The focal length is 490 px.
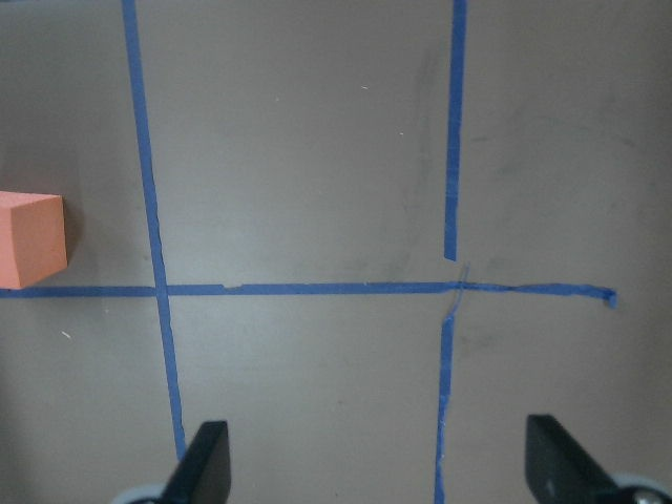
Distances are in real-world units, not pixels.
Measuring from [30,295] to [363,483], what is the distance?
0.349m

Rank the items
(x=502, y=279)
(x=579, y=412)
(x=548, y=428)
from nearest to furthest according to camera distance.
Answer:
1. (x=548, y=428)
2. (x=502, y=279)
3. (x=579, y=412)

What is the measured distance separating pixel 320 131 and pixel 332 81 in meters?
0.038

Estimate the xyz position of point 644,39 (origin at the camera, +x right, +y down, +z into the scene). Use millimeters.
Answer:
(220, -154, 347)

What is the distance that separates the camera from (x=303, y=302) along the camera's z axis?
41.7 cm

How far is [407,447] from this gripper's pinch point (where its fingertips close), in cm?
31.8

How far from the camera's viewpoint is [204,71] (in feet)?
1.214

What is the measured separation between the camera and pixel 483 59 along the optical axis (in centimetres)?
35.7

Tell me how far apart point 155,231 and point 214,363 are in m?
0.128

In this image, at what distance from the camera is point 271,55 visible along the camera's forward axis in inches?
14.34

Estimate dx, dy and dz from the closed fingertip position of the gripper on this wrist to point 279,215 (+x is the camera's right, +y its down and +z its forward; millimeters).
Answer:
(-59, -89, 237)

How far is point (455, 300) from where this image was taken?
16.08 inches

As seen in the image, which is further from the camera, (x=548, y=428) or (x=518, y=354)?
(x=518, y=354)

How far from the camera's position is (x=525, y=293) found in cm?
40.3

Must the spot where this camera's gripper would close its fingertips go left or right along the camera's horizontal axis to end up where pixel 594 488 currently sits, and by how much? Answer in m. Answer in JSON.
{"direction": "right", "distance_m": 0.046}

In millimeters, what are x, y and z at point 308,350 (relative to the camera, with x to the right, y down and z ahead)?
(-26, 85, 428)

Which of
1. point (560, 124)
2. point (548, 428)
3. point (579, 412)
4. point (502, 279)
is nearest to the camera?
point (548, 428)

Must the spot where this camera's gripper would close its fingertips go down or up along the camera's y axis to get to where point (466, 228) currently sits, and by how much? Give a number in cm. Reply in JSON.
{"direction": "up", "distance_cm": 7.8}

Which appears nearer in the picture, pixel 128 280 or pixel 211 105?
pixel 211 105

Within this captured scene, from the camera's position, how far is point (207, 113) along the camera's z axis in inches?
14.90

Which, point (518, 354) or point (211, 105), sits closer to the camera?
point (211, 105)

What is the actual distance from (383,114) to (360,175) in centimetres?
4.9

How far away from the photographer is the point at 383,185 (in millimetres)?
386

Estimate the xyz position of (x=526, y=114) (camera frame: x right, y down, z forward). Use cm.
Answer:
(14.2, -10.4, 36.6)

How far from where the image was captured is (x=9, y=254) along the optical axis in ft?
1.164

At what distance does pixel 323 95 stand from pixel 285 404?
271 millimetres

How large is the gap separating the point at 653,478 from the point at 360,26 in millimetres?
471
